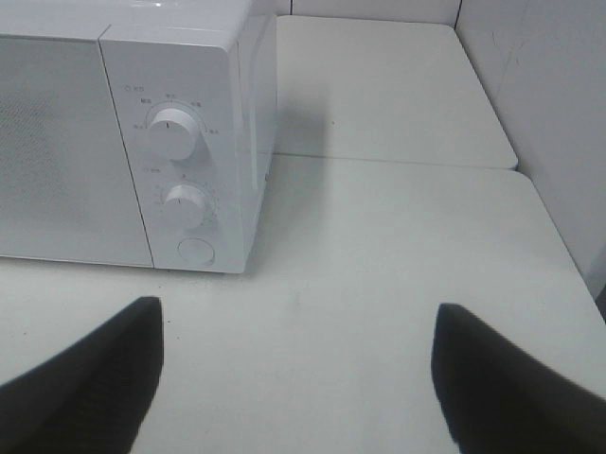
Q1. If the camera's axes are x right, y down, z forward, what are the coordinates of the round button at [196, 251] relative to the camera, in centimetres?
A1. -10.3, 4.0, 45.7

Q2. What are the camera-frame x, y, z coordinates of the timer knob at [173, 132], in centimetres? The axes are x right, y down, z forward.
A2. -9.7, -5.7, 35.6

